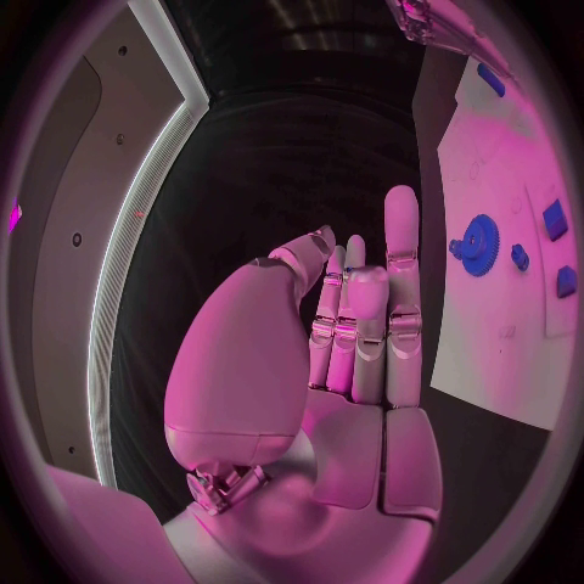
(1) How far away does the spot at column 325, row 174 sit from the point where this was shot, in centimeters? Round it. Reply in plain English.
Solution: The camera sees the spot at column 325, row 174 at a depth of 61 cm.
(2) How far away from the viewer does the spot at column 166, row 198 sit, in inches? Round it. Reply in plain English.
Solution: Measured from the camera, the spot at column 166, row 198 is 33 in away.
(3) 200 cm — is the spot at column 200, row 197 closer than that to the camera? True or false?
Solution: true
